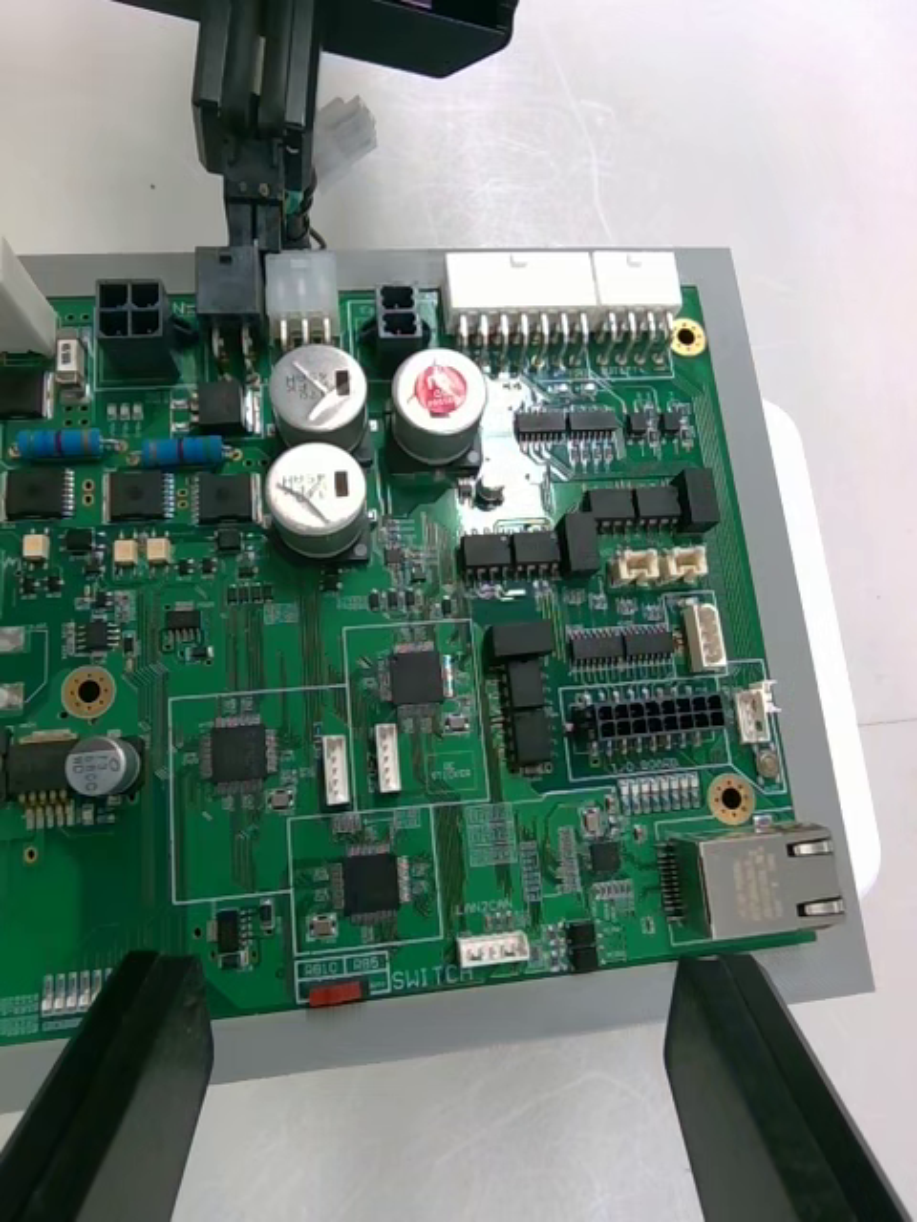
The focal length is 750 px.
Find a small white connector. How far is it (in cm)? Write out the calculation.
Position in the image: (753, 711)
Opposite edges: (753, 684), (761, 740)
Span in the image = √((761 − 753)² + (740 − 684)²) = 57 px
Actual span ≈ 1.1 cm
Depth = focal length × actual span / span in the image = 750 × 1.1 / 57 = 14.5 cm
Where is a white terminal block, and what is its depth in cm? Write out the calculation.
Position in the image: (304, 294)
Opposite edges: (266, 299), (336, 296)
Span in the image = √((336 − 266)² + (299 − 296)²) = 70 px
Actual span ≈ 1.4 cm
Depth = focal length × actual span / span in the image = 750 × 1.4 / 70 = 15.0 cm
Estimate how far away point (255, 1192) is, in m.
0.257
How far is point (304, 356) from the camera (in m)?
0.137
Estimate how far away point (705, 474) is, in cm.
15.1
